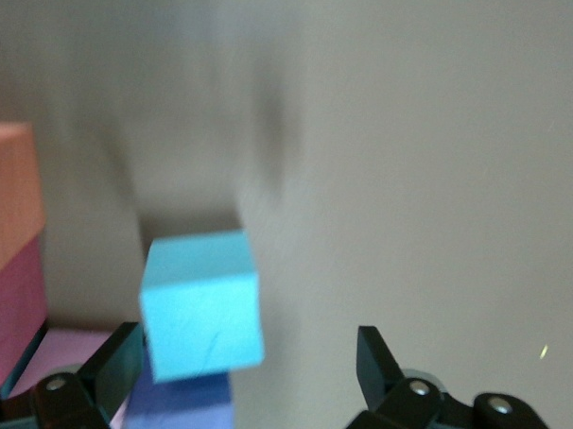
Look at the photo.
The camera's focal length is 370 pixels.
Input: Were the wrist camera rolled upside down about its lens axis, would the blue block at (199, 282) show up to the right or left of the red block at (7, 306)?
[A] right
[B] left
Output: B
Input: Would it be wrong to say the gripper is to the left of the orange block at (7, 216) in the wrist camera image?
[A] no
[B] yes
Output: B
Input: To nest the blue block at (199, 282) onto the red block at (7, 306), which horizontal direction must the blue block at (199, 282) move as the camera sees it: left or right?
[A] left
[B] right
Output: A
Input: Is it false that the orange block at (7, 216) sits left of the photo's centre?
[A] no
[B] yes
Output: A
